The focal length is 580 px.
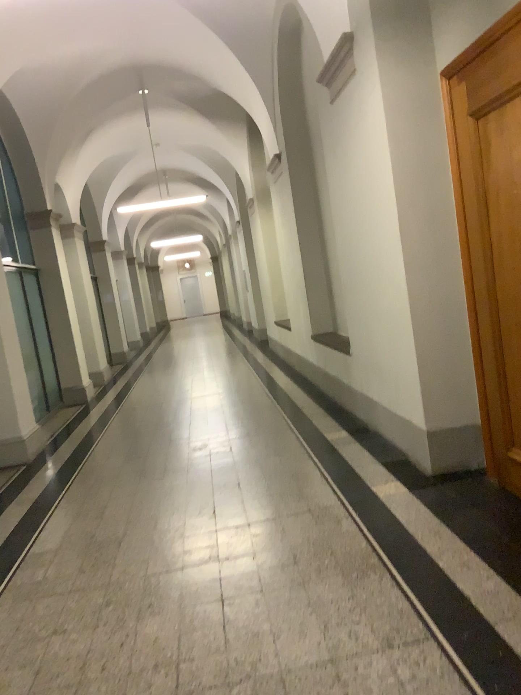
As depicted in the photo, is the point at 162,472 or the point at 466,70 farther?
the point at 162,472

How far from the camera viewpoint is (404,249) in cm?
380

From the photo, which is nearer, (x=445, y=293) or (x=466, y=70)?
(x=466, y=70)

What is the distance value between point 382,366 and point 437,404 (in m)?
0.69

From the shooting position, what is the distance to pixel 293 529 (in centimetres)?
340

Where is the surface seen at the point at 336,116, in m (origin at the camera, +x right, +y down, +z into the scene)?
(0.62, -1.79, 4.64)

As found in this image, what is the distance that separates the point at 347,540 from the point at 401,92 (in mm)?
2747

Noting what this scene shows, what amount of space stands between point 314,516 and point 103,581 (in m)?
1.28

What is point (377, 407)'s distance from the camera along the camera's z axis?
4.80 metres

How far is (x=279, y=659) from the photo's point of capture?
2.26 m

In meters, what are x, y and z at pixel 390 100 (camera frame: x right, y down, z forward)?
(0.84, -1.53, 3.69)

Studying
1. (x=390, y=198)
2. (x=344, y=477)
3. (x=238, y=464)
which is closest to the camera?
(x=390, y=198)

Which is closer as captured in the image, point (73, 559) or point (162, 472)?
point (73, 559)

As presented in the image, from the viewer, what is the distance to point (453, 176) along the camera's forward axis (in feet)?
11.2

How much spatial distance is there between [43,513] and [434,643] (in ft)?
10.4

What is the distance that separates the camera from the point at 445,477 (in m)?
3.86

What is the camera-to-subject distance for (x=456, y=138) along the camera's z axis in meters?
3.31

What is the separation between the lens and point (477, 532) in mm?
3037

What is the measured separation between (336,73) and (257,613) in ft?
12.4

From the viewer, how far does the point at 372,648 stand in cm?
224

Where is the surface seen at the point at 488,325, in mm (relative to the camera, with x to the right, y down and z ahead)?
(1335, -82, 3371)

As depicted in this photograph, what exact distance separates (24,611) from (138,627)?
72 cm

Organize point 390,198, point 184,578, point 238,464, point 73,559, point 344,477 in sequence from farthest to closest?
point 238,464
point 344,477
point 390,198
point 73,559
point 184,578
